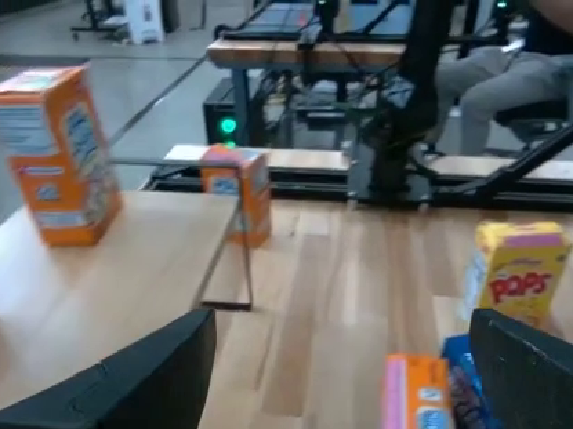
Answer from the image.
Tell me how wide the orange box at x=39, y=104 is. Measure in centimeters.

I'd estimate 7.2 centimeters.

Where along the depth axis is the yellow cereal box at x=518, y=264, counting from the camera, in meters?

Somewhere near 0.412 meters.

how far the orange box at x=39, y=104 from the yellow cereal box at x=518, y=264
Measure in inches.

My estimate is 15.9 inches.

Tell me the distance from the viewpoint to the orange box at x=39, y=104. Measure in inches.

11.3 inches or so.

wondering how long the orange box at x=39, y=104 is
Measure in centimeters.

About 13.1 centimeters, I think.

